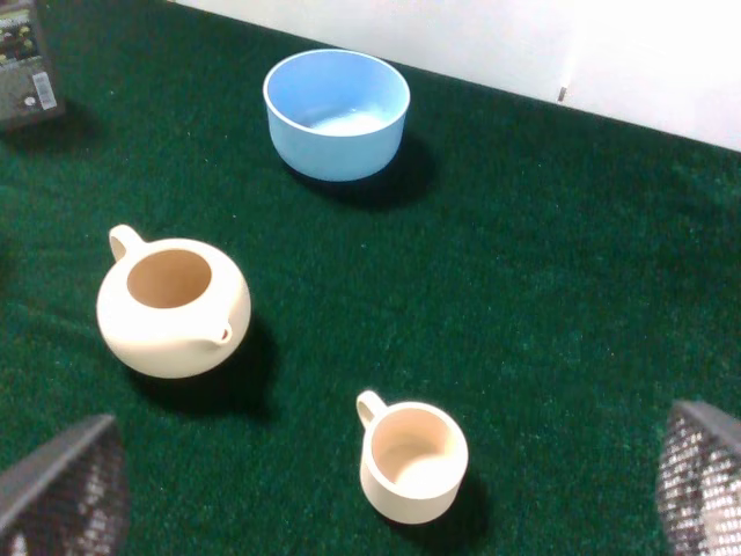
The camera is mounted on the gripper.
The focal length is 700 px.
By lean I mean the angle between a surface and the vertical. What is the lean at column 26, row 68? 1°
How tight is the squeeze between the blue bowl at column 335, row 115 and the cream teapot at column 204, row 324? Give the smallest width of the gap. 13 cm
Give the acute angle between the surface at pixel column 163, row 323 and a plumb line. 63°
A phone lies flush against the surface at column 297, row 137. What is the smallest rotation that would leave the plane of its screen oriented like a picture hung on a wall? 8°
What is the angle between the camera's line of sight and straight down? 41°
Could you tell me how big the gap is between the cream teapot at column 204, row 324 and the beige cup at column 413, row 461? 8 cm
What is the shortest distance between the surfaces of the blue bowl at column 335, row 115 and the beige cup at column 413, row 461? 20 cm
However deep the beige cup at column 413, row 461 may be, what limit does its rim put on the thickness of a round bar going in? 5 cm
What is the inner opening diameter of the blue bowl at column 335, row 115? 11 cm
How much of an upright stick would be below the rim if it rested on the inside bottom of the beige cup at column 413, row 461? 4 cm
